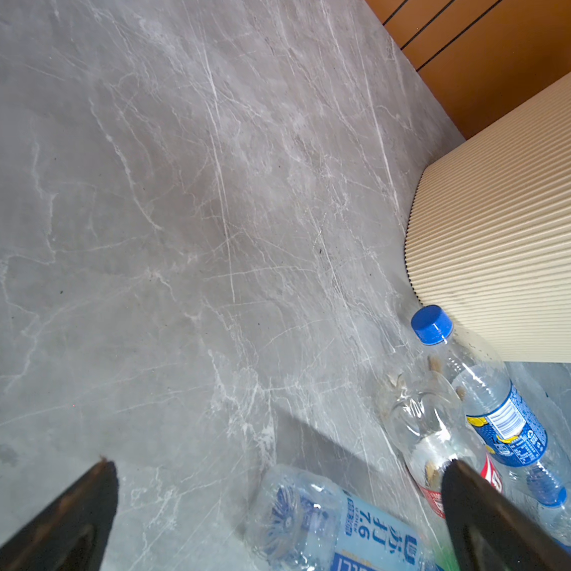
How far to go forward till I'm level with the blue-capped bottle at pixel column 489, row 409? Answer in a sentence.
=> Moving straight along its axis, the tool tip reaches the level of the blue-capped bottle at pixel column 489, row 409 after 0.163 m.
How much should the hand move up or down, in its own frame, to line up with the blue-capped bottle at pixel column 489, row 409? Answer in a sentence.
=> The up/down offset of the blue-capped bottle at pixel column 489, row 409 from the tool axis, in the end effector's frame, is 0.141 m down.
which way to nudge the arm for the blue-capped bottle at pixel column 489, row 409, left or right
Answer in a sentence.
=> Relative to the gripper, the blue-capped bottle at pixel column 489, row 409 is on the right.
